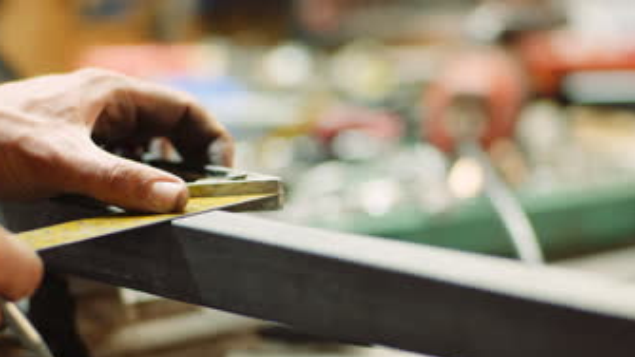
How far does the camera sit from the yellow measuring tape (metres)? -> 0.72
